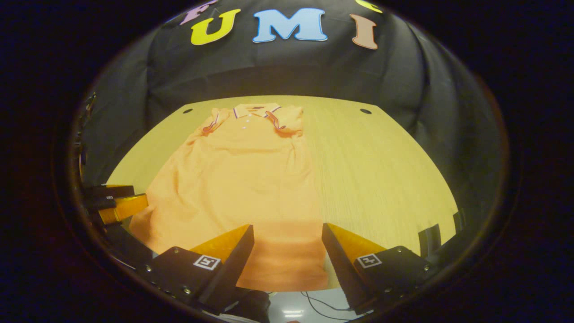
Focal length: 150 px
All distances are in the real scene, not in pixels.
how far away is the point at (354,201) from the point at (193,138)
around 404 mm

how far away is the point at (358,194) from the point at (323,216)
around 81 mm

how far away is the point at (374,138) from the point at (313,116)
around 209 mm

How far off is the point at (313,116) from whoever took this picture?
around 441 mm

